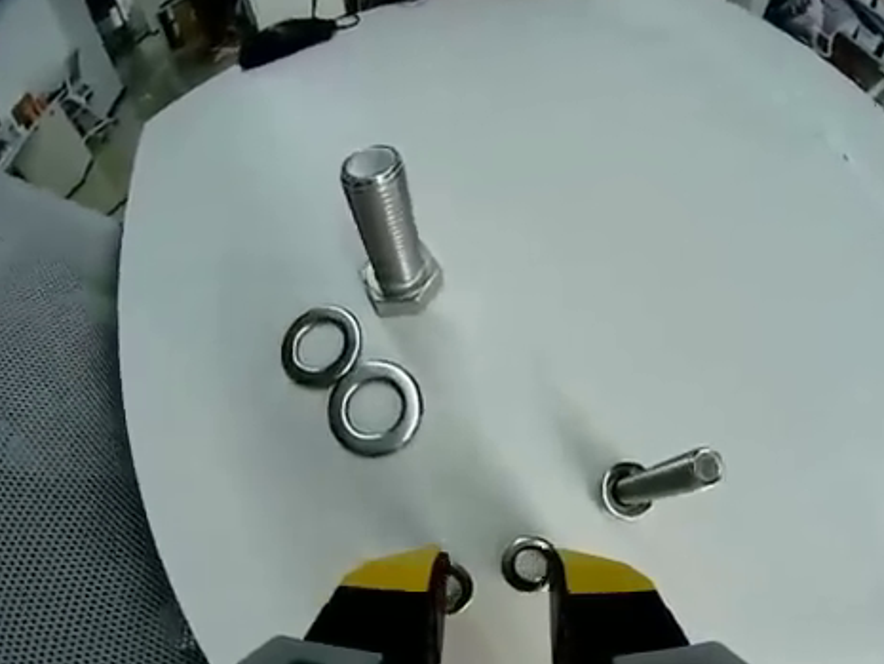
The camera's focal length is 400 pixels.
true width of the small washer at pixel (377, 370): 3.5 cm.
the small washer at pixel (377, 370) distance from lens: 14.9 cm.
